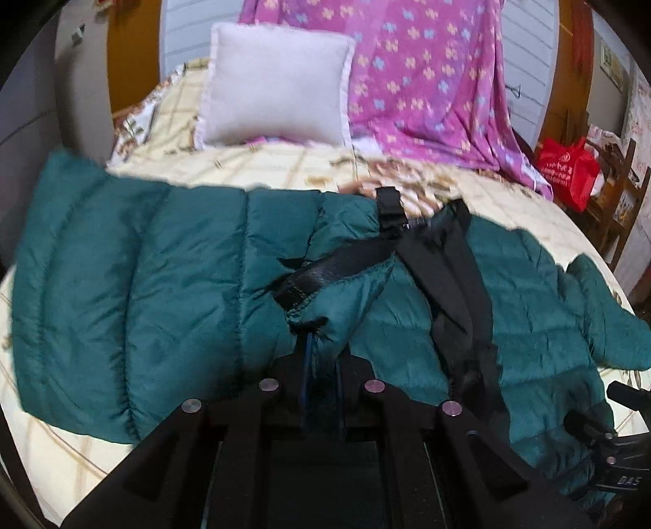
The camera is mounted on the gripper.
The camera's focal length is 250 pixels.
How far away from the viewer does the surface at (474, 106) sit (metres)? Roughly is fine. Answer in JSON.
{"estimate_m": 0.61}

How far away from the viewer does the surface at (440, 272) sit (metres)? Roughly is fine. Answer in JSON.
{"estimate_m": 0.21}

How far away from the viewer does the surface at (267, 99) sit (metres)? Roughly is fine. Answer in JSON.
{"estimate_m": 0.49}

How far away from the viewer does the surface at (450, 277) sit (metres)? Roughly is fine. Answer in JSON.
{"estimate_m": 0.20}

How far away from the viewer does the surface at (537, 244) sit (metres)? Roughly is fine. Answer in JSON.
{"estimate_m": 0.25}

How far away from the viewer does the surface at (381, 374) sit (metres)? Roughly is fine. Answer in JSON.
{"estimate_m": 0.15}

